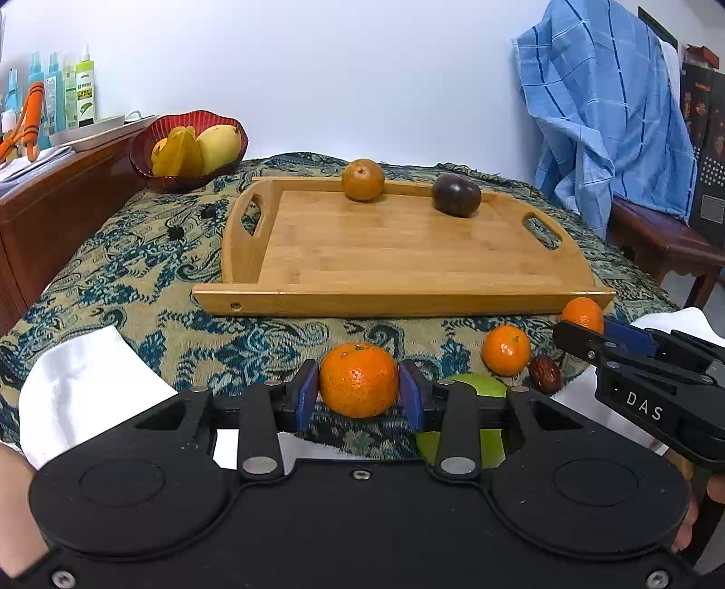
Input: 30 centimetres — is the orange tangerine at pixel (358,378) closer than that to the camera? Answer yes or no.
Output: Yes.
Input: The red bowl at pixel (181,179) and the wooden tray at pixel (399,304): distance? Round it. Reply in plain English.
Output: The distance separating the red bowl at pixel (181,179) and the wooden tray at pixel (399,304) is roughly 42 centimetres.
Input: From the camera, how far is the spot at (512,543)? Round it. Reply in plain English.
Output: The spot at (512,543) appears at a camera distance of 4 centimetres.
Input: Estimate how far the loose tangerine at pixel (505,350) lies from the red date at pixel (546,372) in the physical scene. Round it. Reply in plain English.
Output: The real-world distance between the red date at pixel (546,372) and the loose tangerine at pixel (505,350) is approximately 4 centimetres.
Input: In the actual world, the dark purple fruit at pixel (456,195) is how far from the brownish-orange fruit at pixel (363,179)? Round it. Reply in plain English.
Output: The vector from the dark purple fruit at pixel (456,195) to the brownish-orange fruit at pixel (363,179) has a length of 12 centimetres.
